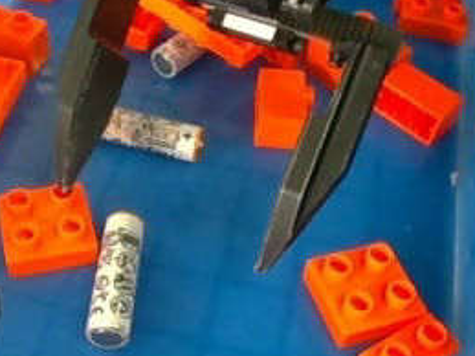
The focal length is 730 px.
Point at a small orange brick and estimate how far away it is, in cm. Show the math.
Position in the image: (44, 226)
Edge pixels: (2, 236), (93, 221)
Span in the image = √((93 - 2)² + (236 - 221)²) = 92 px
True span ≈ 3.1 cm
Depth = focal length · true span / span in the image = 730 · 3.1 / 92 = 24.6 cm
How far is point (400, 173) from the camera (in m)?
0.273
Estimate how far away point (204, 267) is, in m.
0.245
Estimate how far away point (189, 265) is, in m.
0.245
